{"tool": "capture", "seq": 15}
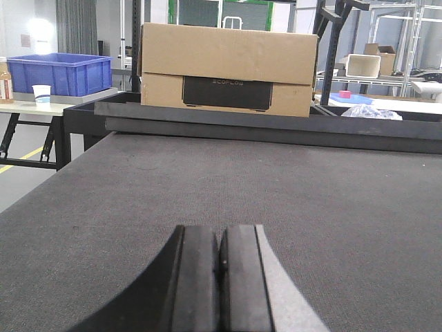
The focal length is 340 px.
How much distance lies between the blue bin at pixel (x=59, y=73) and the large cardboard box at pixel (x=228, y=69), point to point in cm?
83.4 centimeters or so.

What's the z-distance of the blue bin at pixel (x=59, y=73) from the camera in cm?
I'd estimate 139.2 centimeters.

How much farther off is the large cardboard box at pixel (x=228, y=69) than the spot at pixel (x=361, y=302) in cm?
Roughly 53.9 centimeters farther from the camera.

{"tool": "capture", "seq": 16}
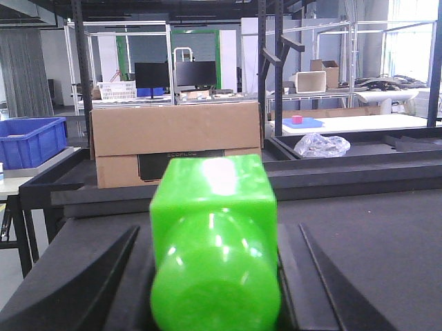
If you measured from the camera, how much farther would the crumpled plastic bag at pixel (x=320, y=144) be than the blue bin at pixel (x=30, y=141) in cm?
Depth difference is 25.7 centimeters.

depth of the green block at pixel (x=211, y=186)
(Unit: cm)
About 9.8 centimeters.

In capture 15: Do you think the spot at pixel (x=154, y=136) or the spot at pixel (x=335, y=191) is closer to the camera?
The spot at pixel (x=335, y=191), it seems.

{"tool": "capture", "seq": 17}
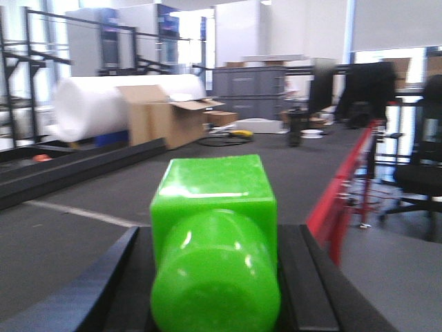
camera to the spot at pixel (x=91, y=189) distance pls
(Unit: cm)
I'd say 117.8 centimeters.

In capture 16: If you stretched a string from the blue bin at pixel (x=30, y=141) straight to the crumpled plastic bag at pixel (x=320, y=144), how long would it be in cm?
Around 129.2 centimeters, point to point.

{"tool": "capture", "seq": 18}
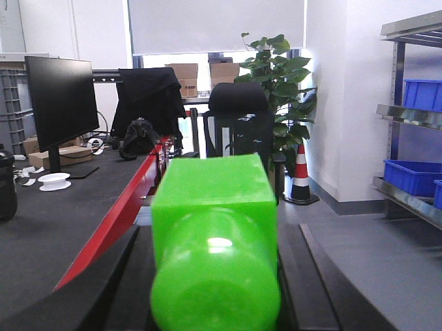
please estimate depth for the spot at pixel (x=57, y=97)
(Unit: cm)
133.0 centimeters or so.

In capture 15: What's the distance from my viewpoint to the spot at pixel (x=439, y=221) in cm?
The depth is 52.9 centimeters.

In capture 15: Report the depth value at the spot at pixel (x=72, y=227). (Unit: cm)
Looks like 44.9 centimeters.

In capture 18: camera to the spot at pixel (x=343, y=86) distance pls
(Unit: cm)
Looks like 244.6 centimeters.

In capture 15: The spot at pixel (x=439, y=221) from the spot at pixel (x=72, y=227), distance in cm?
About 53.6 centimeters, straight-line.

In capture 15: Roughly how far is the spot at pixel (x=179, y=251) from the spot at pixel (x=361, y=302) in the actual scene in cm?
Estimated: 32.1 centimeters.

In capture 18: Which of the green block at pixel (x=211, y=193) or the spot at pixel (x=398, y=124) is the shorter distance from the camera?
Going with the green block at pixel (x=211, y=193).

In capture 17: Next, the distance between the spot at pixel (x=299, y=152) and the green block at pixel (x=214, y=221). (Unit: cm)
It's about 161.6 centimeters.

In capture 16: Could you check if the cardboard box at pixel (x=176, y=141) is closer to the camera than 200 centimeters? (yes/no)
yes

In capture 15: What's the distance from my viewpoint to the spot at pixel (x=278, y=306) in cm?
Somewhere near 7.8 centimeters.

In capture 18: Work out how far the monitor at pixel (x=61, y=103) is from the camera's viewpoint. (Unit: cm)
Around 135.3 centimeters.

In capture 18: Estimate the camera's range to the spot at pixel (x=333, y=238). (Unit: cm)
230.1 centimeters or so.

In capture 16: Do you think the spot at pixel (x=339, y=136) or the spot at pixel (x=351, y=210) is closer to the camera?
The spot at pixel (x=351, y=210) is closest.

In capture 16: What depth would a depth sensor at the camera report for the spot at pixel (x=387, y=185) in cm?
Estimated at 99.1 centimeters.

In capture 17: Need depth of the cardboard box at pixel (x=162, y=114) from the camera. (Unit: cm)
172.6 centimeters.

